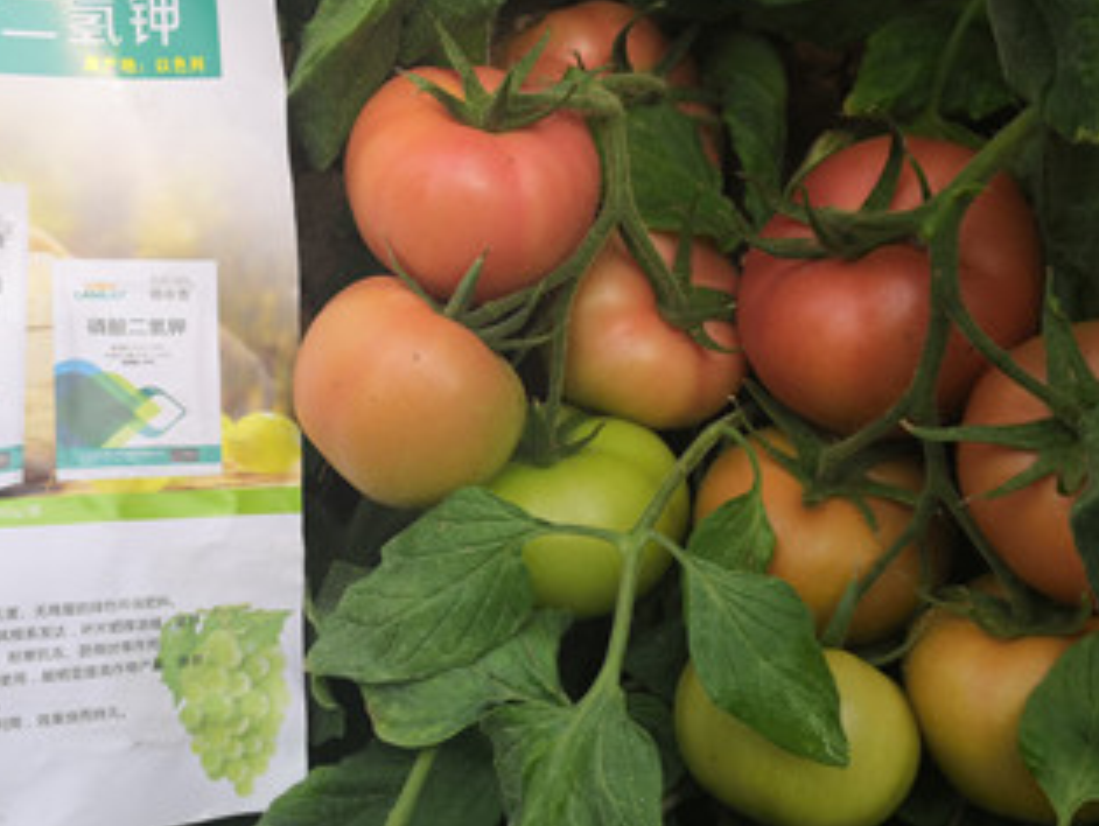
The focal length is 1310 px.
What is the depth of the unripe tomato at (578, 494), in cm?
40.5
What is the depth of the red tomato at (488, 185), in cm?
41.0
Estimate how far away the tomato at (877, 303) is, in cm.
40.5
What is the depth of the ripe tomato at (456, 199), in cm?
41.0
